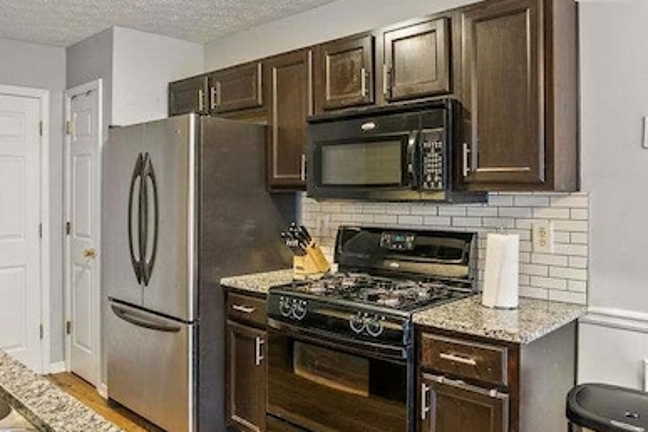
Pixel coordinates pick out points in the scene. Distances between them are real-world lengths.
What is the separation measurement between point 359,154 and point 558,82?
2.90 ft

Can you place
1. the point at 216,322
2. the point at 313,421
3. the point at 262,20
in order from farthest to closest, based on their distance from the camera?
1. the point at 262,20
2. the point at 216,322
3. the point at 313,421

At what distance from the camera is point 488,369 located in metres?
2.12

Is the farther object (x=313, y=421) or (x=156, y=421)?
(x=156, y=421)

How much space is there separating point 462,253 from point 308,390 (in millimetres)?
949

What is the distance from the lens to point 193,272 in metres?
2.95

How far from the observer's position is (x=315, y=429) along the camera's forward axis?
2601mm

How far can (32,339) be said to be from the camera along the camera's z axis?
13.1 ft

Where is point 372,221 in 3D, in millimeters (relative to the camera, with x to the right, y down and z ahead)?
(252, 28, 3191)

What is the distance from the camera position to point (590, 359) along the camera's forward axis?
250cm

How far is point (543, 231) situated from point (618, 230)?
0.91 feet

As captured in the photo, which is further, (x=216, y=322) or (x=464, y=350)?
(x=216, y=322)

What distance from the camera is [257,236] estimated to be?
3.26 meters

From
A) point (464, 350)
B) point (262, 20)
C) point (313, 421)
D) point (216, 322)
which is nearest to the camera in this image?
point (464, 350)

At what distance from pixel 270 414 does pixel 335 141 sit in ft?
4.45

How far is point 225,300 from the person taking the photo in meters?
3.09

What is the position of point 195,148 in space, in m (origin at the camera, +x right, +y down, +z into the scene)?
(-0.68, -0.35, 2.93)

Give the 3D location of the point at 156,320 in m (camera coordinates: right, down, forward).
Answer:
(-0.94, 0.58, 3.13)

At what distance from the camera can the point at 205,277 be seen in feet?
9.80

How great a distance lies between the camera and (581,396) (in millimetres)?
1999

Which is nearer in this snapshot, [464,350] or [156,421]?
[464,350]

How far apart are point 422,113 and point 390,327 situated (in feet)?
2.99

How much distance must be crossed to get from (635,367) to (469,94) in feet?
4.01
